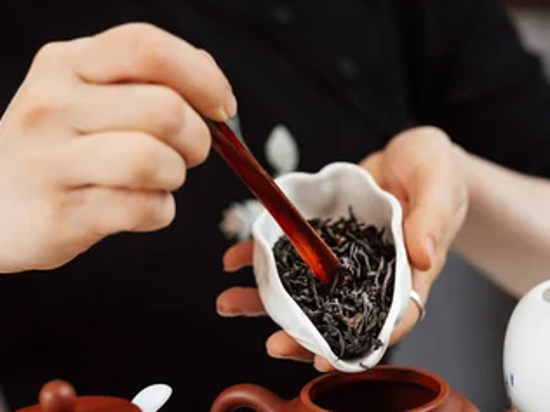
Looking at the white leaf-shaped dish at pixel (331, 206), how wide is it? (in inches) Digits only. 3.0
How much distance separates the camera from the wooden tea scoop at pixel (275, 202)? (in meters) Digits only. 0.724
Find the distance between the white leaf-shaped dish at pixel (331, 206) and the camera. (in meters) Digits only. 0.817
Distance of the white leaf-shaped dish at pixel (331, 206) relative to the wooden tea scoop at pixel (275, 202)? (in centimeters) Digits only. 9.8
